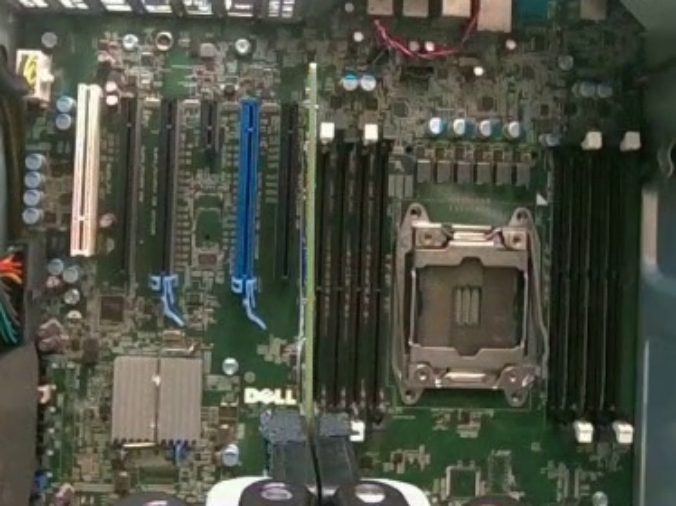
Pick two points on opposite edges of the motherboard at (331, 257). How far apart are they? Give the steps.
Actual size ≈ 30.6 cm
Endpoints: (48, 254), (637, 261)
Apparent size = √((637 − 48)² + (261 − 254)²) = 589 px
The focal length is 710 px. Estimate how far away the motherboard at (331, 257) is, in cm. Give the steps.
Distance from the camera = focal length × actual size / apparent size = 710 × 30.6 / 589 = 36.9 cm
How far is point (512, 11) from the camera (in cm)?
36.4
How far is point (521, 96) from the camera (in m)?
0.373
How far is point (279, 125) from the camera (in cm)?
36.9
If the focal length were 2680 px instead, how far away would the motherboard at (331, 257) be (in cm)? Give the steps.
Distance from the camera = focal length × actual size / apparent size = 2680 × 30.6 / 589 = 139.2 cm
